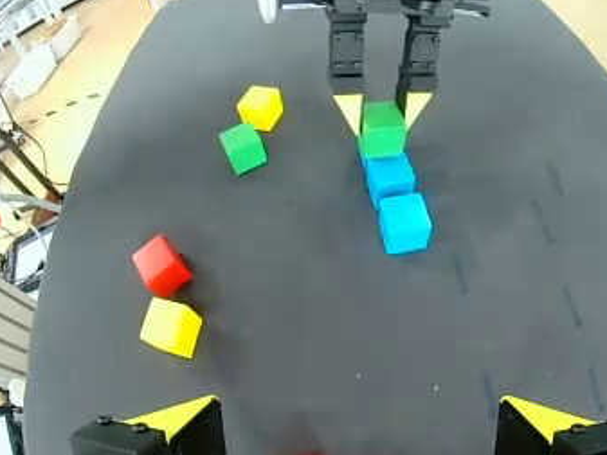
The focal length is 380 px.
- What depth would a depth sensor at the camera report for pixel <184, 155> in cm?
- 36.4 cm
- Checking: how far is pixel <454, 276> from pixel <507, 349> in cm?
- 6.5 cm
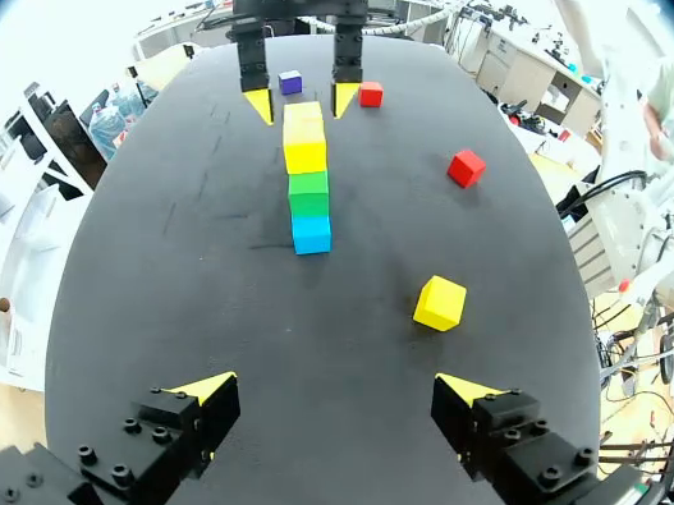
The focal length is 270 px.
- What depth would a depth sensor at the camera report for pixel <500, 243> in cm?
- 25.4 cm
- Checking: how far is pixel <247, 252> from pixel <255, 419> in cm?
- 14.6 cm
